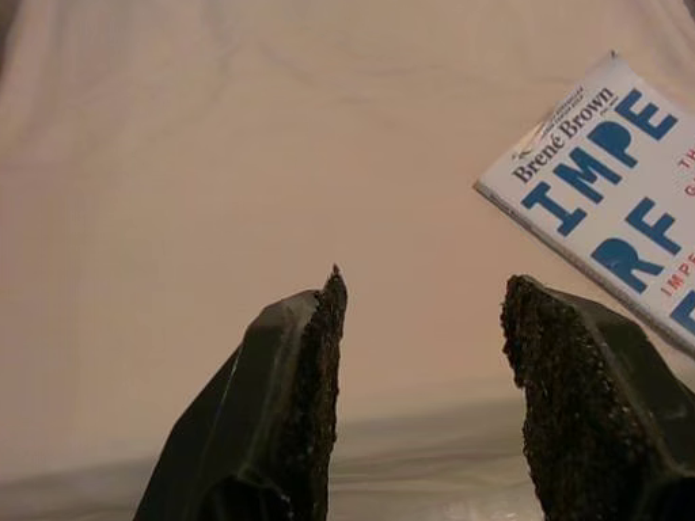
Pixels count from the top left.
[request] the depth at the spot at (534, 163)? Give it in millimeters.
[reply] 411 mm.
[request] Find the depth of the spot at (409, 198). Give it in millimeters.
[reply] 416 mm.
[request] how far away is the book at (654, 228) from the camera in this shot
Give it in millimeters.
[reply] 374 mm.
[request] What's nearer the camera in this picture, the spot at (399, 59) or the spot at (513, 257)?
[reply] The spot at (513, 257).
[request] What is the distance between the camera and the spot at (353, 140)? Give it in millimeters.
[reply] 444 mm.
